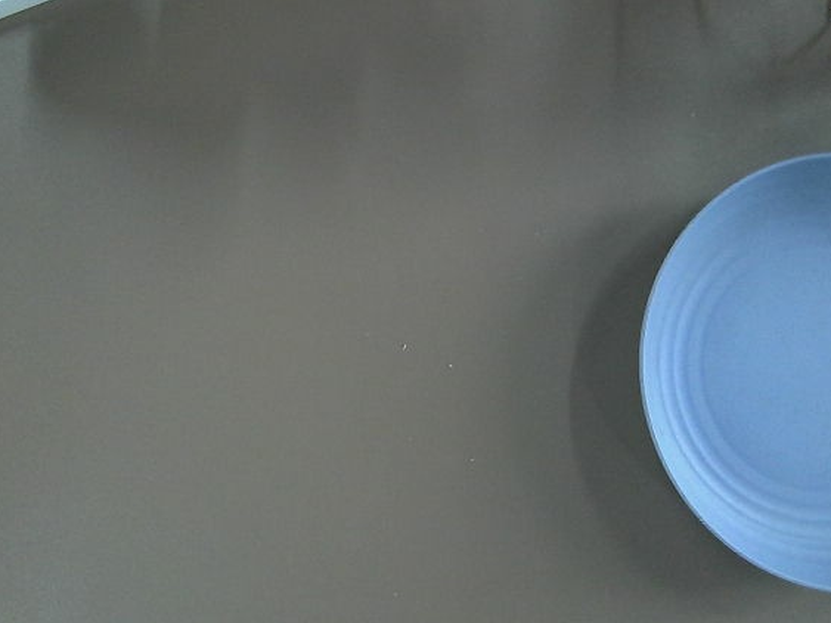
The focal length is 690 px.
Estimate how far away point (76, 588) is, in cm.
35.9
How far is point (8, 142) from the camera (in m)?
0.37
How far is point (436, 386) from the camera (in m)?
0.37
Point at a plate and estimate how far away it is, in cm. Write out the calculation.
Location: (741, 334)
Edge pixels: (740, 180), (740, 554)
Apparent size = 554 - 180 = 374 px
Real size: about 19.2 cm
Distance from the camera = focal length * real size / apparent size = 690 * 19.2 / 374 = 35.4 cm
